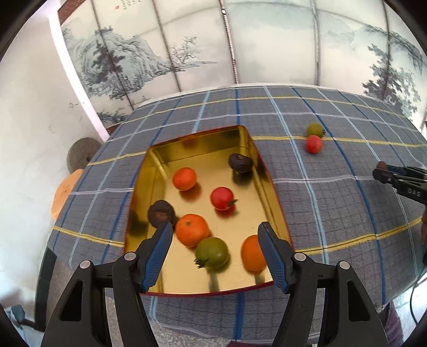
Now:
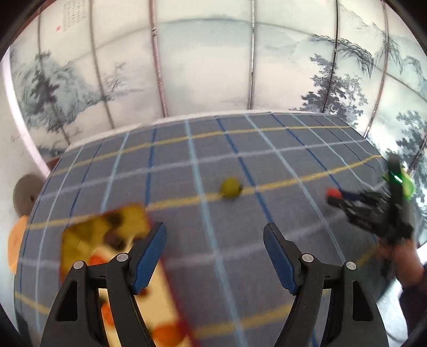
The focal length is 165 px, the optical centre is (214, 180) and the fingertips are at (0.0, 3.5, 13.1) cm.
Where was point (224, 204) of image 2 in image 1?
[309, 145]
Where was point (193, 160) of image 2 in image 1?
[276, 112]
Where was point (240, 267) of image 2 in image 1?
[327, 191]
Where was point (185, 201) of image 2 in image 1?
[276, 138]
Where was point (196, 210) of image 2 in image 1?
[285, 145]
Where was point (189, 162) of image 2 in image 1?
[274, 113]
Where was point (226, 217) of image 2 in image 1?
[311, 155]
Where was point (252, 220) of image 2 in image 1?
[334, 161]
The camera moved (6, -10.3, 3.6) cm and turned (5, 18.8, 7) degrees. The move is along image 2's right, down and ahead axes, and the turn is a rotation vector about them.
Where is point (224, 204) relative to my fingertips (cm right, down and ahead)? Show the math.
Same point in image 1: (309, 145)
Lens distortion: too large to triangulate
Estimated depth ≈ 29.2 cm
Right of the camera = (x − centre x) × depth ÷ focal length = (224 − 214) × 29.2 ÷ 165 = 1.8 cm
Down from the camera = (y − centre y) × depth ÷ focal length = (204 − 180) × 29.2 ÷ 165 = 4.2 cm
From the fingertips = (right, down, depth) − fingertips = (1.8, 4.2, 29.2) − (0.0, 3.5, 13.1) = (1.8, 0.7, 16.1) cm
Is that point where the fingertips would close? no
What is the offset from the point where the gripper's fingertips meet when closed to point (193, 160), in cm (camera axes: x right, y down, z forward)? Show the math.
Same point in image 1: (276, 112)
Lens distortion: too large to triangulate
Estimated depth ≈ 37.9 cm
Right of the camera = (x − centre x) × depth ÷ focal length = (193 − 214) × 37.9 ÷ 165 = -4.8 cm
Down from the camera = (y − centre y) × depth ÷ focal length = (160 − 180) × 37.9 ÷ 165 = -4.6 cm
From the fingertips = (right, down, depth) − fingertips = (-4.8, -4.6, 37.9) − (0.0, 3.5, 13.1) = (-4.8, -8.1, 24.8) cm
Is that point where the fingertips would close? no
